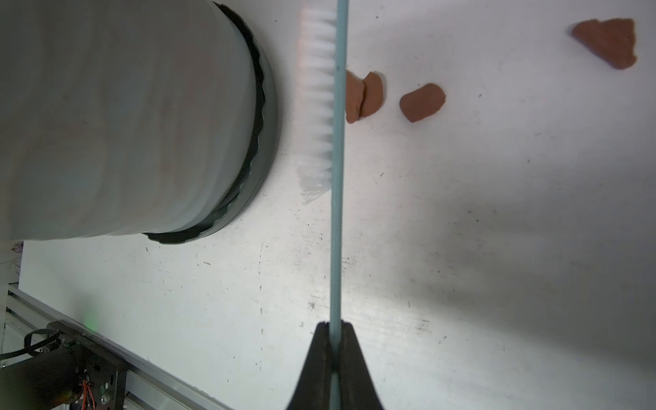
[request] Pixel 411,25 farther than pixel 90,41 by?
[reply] Around 6.1 centimeters
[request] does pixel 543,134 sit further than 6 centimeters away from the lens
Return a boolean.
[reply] True
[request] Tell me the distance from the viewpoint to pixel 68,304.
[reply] Around 32.8 centimeters
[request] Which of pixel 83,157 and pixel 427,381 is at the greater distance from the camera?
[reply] Pixel 427,381
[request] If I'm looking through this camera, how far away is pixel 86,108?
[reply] Around 10.4 centimeters
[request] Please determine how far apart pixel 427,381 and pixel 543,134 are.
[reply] Around 15.5 centimeters
